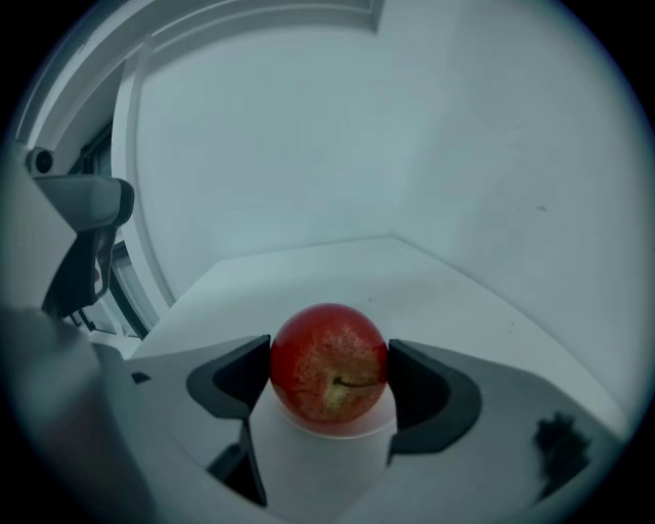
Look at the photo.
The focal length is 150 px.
Let me know whether the point at (382, 176) is farther from the camera than 30 centimetres. True or false?
True
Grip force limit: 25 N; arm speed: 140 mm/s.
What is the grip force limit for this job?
25 N
what depth is the point at (372, 299) at
(in cm)
About 24.9 centimetres
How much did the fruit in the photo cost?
Can't tell from the photo.
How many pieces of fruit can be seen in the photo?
There is one piece of fruit.
Depth to the apple at (329, 360), please. (in cm)
About 6.4 centimetres
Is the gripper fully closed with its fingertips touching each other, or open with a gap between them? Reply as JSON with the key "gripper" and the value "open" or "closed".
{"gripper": "open"}
How far is the point at (467, 276) from me, looking through this camera? (in cm)
About 26.7 centimetres
